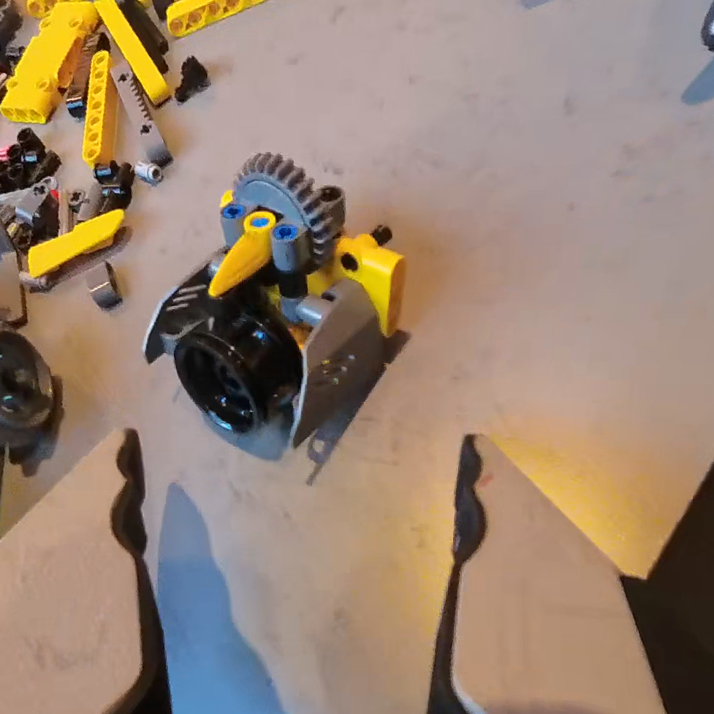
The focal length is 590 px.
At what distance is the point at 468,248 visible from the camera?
0.614 feet

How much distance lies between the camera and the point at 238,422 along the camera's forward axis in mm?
156

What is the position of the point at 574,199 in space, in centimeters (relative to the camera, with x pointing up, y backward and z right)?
(4.1, -18.8, 6.0)

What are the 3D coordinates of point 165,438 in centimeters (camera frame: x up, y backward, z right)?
(-2.6, -17.7, -6.0)

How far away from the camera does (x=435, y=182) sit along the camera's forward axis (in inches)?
7.95

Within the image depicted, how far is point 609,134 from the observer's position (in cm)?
19.6

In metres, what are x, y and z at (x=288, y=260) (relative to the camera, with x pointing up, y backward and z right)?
(0.021, -0.145, -0.017)

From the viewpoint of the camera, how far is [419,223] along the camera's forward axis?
19.6cm

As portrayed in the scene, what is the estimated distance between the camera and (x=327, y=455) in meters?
0.164

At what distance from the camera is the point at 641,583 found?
86 millimetres

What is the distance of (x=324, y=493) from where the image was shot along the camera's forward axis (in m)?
0.158

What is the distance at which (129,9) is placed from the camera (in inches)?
10.77
